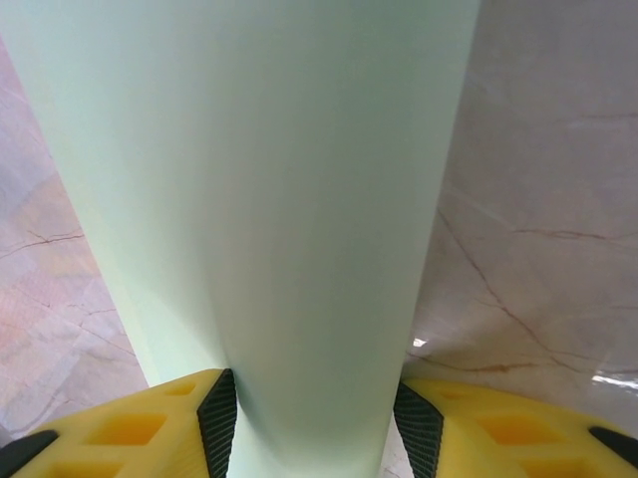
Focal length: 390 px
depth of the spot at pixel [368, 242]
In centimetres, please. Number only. 6.5
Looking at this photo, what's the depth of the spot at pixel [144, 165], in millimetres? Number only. 76
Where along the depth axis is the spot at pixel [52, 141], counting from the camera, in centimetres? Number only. 8.5
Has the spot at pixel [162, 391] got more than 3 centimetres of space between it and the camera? Yes
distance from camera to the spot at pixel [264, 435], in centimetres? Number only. 10.8
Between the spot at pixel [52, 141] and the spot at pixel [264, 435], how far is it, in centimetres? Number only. 9.1
